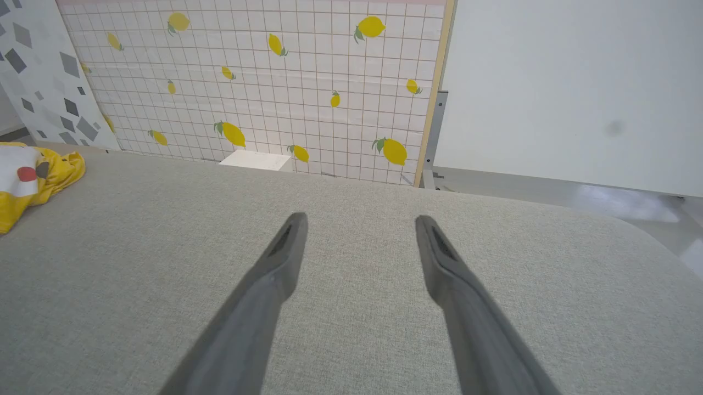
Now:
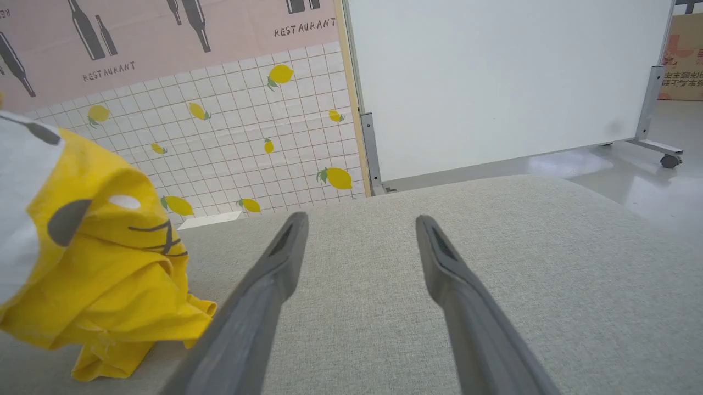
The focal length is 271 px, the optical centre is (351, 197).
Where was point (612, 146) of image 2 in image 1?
[685, 200]
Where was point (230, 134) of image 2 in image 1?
[301, 77]
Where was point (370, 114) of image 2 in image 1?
[446, 93]
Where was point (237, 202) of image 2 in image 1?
[289, 146]
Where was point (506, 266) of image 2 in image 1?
[587, 318]
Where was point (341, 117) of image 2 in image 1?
[418, 90]
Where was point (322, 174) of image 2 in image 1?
[379, 143]
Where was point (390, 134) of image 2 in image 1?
[459, 120]
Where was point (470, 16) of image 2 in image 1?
[595, 15]
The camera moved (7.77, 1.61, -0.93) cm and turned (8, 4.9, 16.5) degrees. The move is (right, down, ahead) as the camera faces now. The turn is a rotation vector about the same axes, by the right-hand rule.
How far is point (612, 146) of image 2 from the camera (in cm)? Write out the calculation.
In image 1: (685, 200)
Lens distortion: too large to triangulate
Depth by eye ~ 120.6 cm
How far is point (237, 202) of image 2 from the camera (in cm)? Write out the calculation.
In image 1: (289, 146)
Lens distortion: small
Without the rotation = (289, 146) rotated by (-8, -4.9, -16.5) degrees = (258, 206)
Parallax in x = 258 - 237 = 21 px
Pixels from centre = 258 - 351 = -93 px
Depth = (focal length * move right - pixels from centre * move ahead) / parallax = (271 * 7.77 - (-93) * (-0.93)) / 21 = (2105.67 - 86.49) / 21 = 2019.18 / 21 = 96.2 cm
